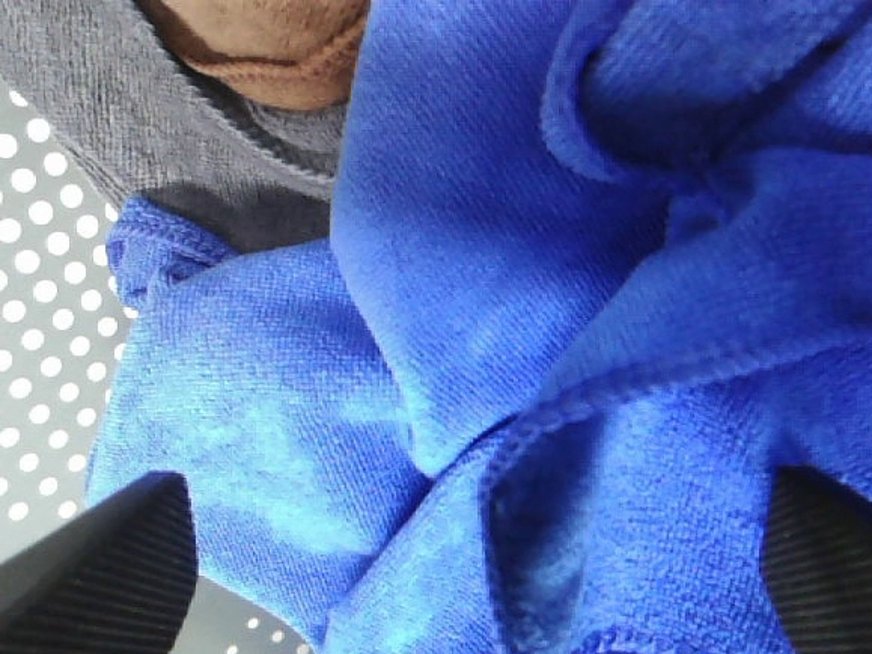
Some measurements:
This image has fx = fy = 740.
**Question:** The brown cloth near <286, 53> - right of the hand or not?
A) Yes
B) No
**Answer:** B

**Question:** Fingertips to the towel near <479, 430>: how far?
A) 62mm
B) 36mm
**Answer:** B

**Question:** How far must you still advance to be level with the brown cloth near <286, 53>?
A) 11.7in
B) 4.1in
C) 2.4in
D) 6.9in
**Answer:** C

